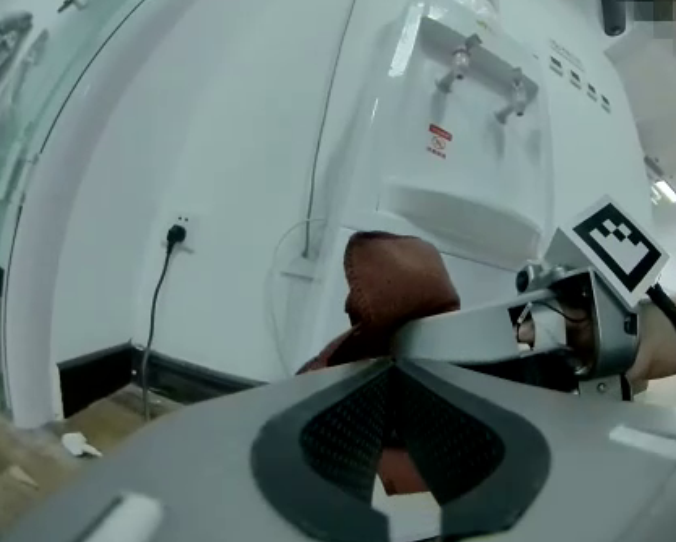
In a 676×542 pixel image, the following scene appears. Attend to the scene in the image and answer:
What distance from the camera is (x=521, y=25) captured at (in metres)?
0.572

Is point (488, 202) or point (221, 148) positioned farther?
point (221, 148)

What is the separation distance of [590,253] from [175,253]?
0.648m

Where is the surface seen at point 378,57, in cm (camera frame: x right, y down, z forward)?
(8.2, -57.8, 51.7)

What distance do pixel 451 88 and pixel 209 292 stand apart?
0.581 m

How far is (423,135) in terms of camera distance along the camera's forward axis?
0.261 metres

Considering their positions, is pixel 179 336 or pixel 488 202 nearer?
pixel 488 202

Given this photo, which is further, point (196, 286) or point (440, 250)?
point (196, 286)

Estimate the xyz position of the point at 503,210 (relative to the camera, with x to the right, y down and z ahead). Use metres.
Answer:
(0.166, -0.060, 0.206)

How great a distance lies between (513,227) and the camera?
8.59 inches

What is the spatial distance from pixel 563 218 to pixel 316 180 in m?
0.758

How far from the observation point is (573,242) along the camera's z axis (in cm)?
9.3

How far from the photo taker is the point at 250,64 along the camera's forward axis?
1.672ft

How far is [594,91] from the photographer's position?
1.920ft

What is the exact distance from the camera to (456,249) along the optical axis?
23.3cm

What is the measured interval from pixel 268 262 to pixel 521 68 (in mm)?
580

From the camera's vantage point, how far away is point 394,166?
0.245m
